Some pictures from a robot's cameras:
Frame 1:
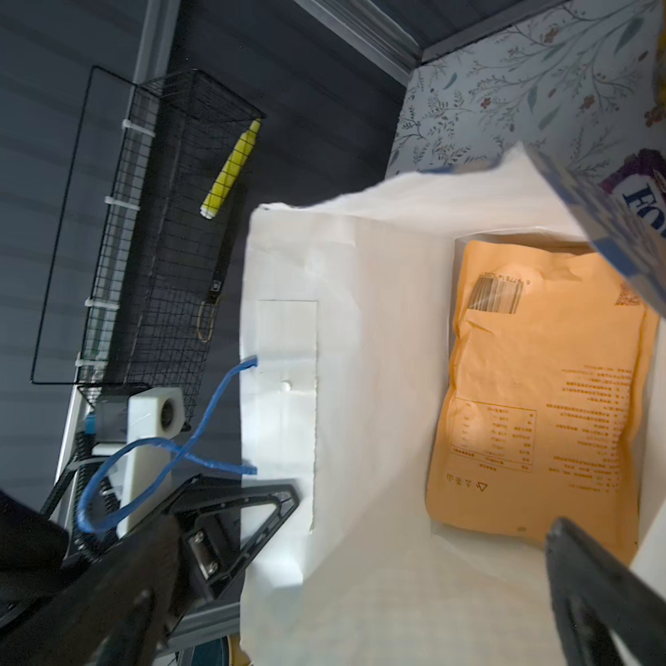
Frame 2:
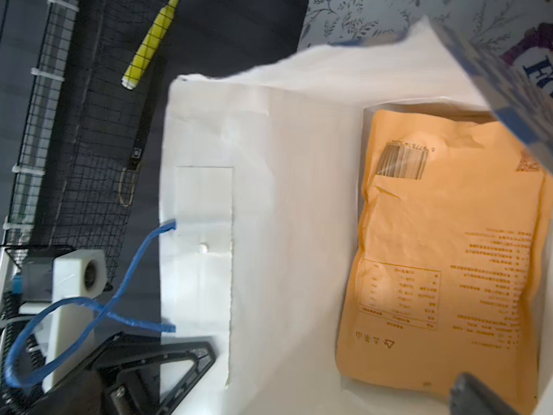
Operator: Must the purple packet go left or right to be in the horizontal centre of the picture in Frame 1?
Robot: Left
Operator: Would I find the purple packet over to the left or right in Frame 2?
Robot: Right
